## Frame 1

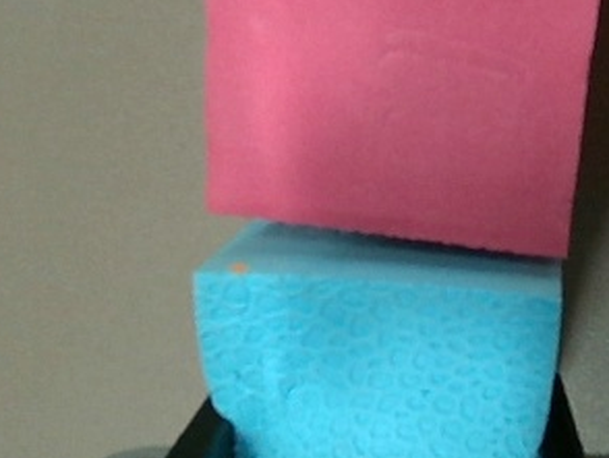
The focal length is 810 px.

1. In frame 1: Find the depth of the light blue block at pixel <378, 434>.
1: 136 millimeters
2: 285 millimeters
1
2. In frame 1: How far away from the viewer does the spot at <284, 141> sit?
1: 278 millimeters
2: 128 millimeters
2
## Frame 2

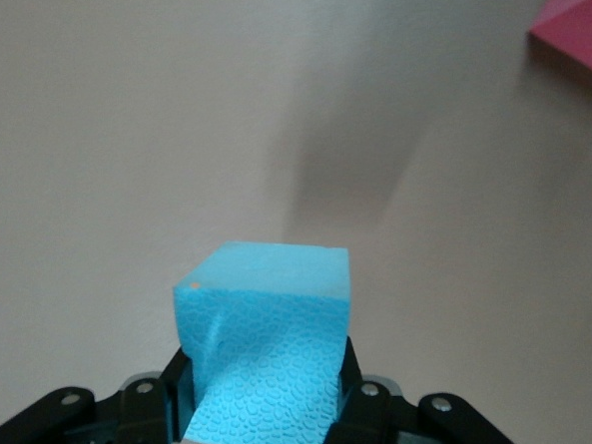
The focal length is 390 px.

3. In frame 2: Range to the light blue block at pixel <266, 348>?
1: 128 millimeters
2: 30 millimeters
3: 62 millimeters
1
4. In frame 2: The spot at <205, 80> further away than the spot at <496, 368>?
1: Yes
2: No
2
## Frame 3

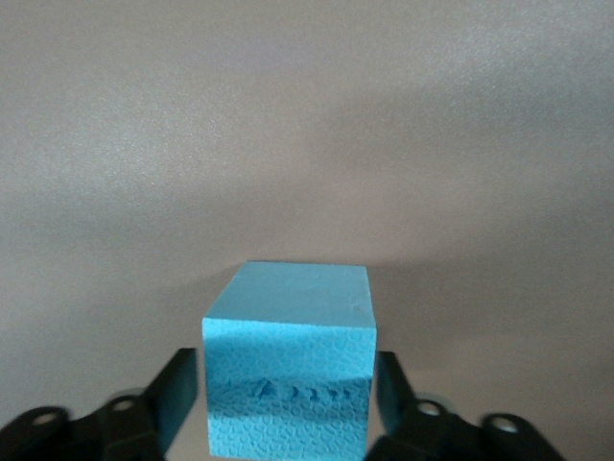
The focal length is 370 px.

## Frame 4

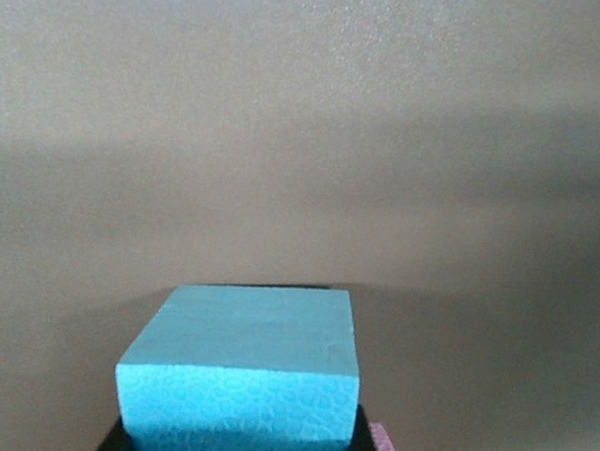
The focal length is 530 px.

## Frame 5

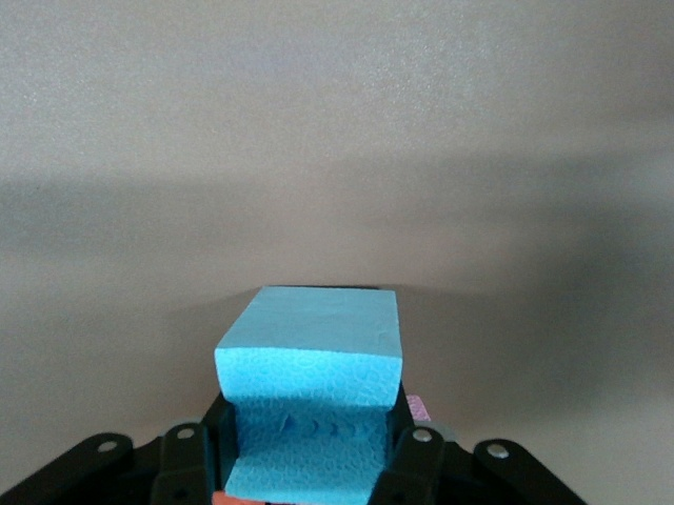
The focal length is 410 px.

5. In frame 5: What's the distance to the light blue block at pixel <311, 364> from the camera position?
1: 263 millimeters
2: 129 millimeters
2
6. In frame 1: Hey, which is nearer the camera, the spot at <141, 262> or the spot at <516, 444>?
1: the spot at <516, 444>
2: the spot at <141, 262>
1
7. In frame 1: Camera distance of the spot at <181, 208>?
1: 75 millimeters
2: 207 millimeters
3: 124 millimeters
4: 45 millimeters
2
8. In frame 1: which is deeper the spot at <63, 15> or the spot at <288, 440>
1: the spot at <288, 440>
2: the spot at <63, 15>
2
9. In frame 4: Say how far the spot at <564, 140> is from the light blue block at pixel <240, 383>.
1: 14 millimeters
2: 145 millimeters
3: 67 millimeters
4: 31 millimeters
2
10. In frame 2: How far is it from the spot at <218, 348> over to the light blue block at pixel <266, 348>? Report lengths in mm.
16 millimeters
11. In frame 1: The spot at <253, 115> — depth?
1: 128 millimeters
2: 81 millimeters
1
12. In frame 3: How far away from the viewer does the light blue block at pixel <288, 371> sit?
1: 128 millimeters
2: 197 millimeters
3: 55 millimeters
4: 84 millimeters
1
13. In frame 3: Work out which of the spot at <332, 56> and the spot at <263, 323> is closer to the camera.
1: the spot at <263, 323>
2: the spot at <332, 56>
1
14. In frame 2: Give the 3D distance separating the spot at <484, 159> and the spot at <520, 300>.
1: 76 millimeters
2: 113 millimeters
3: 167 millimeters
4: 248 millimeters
2
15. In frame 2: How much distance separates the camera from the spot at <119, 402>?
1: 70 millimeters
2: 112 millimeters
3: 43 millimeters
2
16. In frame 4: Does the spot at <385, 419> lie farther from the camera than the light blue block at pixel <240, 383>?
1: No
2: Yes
2
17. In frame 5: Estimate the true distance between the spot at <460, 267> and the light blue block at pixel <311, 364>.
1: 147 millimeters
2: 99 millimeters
2
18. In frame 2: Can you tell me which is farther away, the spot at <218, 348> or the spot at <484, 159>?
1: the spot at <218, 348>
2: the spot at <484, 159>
2
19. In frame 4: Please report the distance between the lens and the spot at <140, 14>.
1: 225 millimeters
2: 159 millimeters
2
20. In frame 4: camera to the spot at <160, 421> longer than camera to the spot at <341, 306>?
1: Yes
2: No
2
